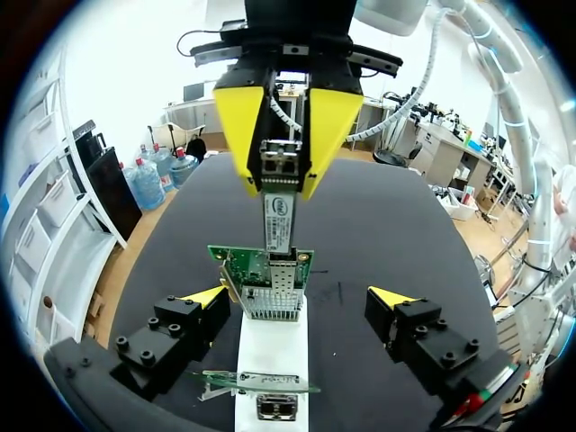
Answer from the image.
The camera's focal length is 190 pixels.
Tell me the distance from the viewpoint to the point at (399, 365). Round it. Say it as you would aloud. Sixteen centimetres
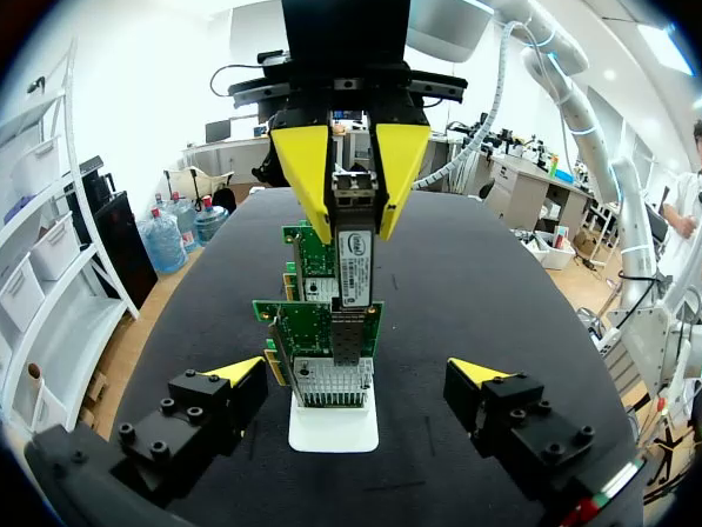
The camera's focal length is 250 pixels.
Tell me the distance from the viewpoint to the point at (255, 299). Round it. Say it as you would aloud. Thirty-three centimetres
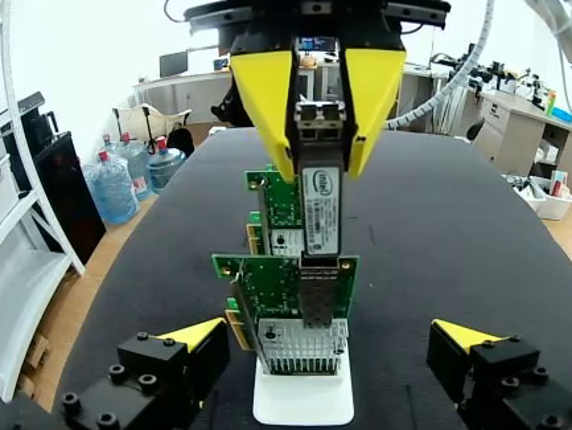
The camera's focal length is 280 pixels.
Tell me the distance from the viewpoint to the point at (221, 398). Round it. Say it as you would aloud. Nineteen centimetres
